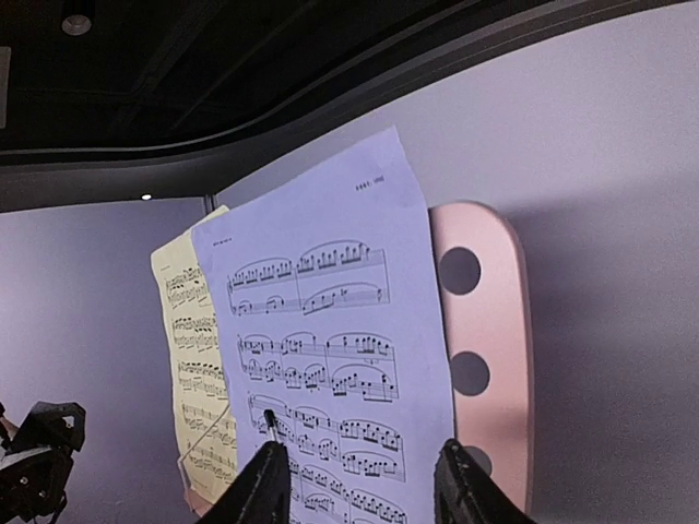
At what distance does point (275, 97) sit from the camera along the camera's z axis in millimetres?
2795

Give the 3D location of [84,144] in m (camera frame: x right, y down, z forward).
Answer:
(-2.154, -0.917, 2.306)

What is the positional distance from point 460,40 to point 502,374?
2402 millimetres

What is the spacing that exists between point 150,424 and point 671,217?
3.649 feet

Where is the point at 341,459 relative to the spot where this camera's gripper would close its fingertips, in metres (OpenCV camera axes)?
(-0.010, 0.059, 0.099)

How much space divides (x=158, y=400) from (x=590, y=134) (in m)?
1.043

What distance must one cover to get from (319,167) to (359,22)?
252.4 cm

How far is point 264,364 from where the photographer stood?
243 mm

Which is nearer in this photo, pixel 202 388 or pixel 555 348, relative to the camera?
pixel 202 388

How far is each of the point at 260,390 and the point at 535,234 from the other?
0.439m

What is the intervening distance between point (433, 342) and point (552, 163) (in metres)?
0.442

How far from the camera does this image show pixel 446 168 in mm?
568

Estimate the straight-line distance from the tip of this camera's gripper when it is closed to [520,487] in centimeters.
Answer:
8.4

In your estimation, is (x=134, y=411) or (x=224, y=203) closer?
(x=134, y=411)

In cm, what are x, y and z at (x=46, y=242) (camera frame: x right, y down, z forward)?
(-70.2, -3.8, 63.8)

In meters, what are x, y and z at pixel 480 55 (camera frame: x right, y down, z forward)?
(0.827, -1.356, 2.104)

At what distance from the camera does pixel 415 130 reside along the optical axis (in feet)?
1.932

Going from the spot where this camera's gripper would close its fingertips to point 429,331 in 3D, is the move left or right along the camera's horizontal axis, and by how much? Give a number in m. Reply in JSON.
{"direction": "right", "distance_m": 0.030}

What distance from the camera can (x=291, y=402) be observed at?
22.6 cm

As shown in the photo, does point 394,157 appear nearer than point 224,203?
Yes

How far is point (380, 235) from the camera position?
167 millimetres

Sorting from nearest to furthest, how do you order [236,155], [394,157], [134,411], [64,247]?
1. [394,157]
2. [64,247]
3. [134,411]
4. [236,155]

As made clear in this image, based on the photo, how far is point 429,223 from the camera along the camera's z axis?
15.0 centimetres

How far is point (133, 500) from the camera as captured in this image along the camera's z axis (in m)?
0.666

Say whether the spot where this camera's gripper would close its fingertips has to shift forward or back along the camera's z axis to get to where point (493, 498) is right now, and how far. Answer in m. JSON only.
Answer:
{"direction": "back", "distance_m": 0.033}

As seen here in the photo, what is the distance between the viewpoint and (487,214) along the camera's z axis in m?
0.137

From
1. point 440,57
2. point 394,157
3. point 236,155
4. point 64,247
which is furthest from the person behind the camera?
point 236,155
